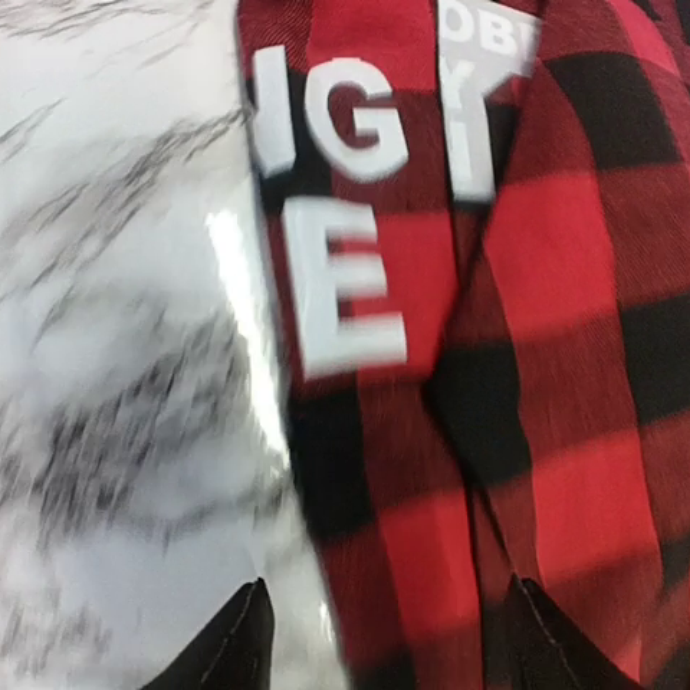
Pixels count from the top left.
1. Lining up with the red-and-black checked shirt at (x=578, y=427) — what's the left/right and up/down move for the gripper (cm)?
Right by 5.3 cm, up by 1.6 cm
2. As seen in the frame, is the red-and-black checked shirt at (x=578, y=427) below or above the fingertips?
Above
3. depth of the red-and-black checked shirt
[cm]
12.7 cm
